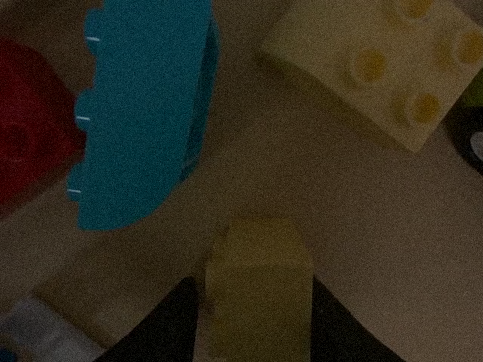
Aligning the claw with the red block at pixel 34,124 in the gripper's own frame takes 5.2 centimeters to the left and 5.5 centimeters up.
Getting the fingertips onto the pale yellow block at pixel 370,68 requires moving 2.8 centimeters to the right, 6.7 centimeters up and 0.4 centimeters forward.
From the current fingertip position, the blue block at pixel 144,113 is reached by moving 2.1 centimeters to the left, 6.0 centimeters up and 1.2 centimeters back.
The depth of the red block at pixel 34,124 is 7.0 centimeters.
